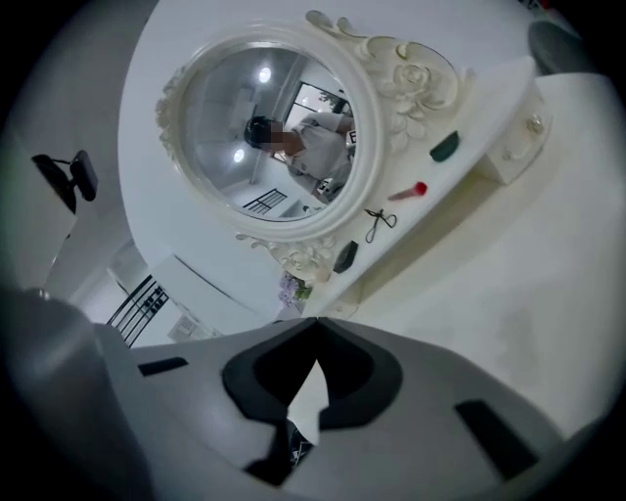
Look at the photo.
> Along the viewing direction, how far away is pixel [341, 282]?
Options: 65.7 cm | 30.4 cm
30.4 cm
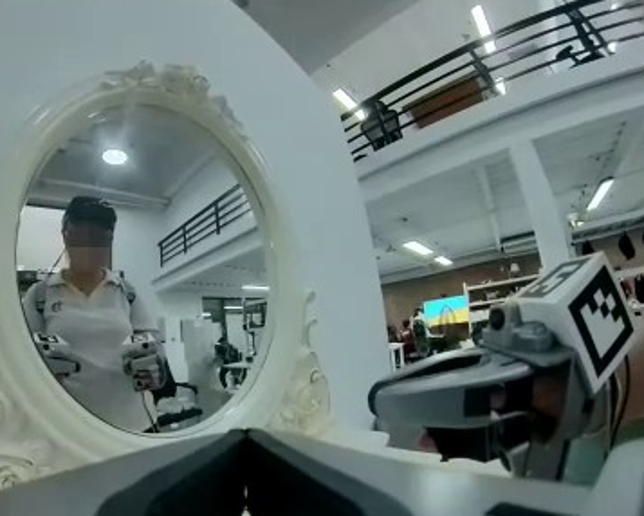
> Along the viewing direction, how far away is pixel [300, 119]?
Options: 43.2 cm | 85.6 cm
85.6 cm
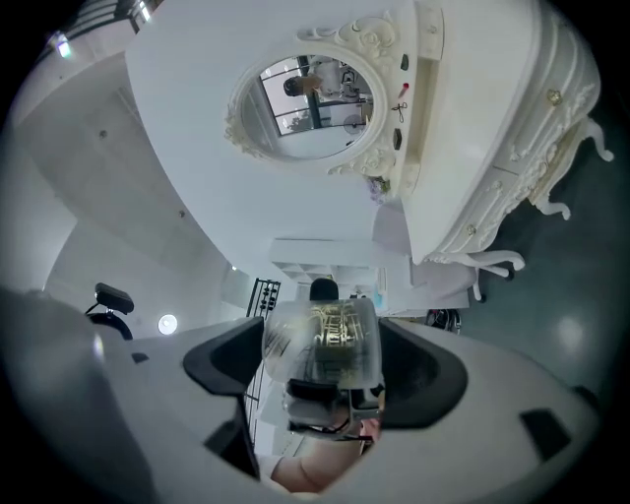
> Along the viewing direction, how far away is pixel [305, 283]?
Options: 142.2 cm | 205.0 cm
205.0 cm
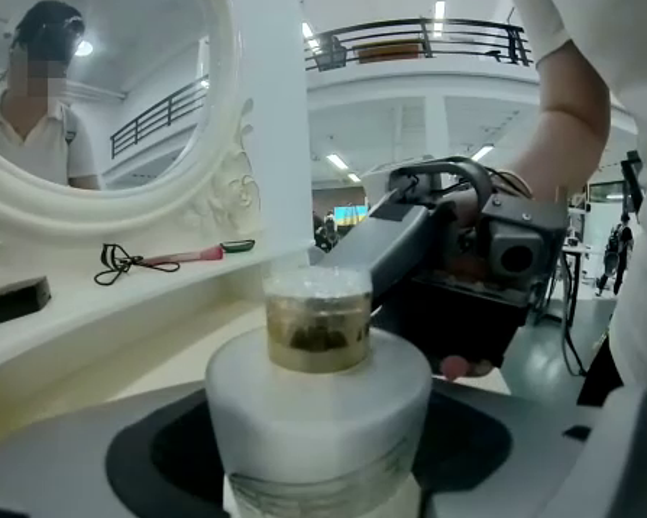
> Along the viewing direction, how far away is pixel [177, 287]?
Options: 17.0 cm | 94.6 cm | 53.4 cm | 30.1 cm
17.0 cm
